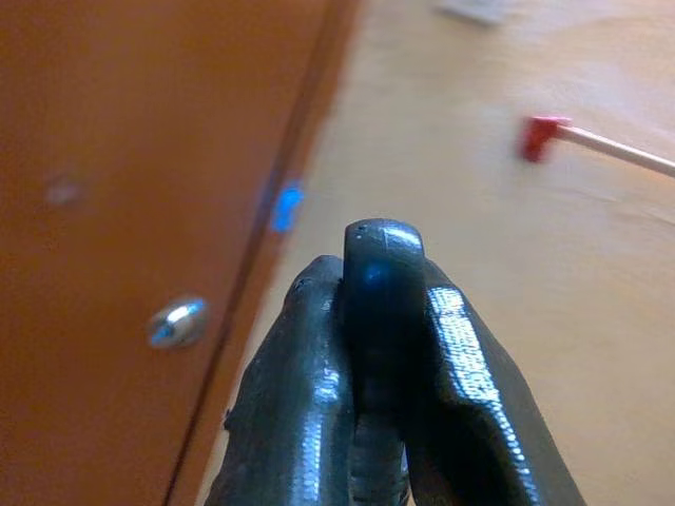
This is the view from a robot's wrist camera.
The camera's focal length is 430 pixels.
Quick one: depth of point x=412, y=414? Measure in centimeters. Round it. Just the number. 7
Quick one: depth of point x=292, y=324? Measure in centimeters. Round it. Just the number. 7
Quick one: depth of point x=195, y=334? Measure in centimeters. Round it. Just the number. 56
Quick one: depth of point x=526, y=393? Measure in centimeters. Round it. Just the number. 6
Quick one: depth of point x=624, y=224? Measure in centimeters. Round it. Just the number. 52
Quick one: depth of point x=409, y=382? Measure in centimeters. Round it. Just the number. 7
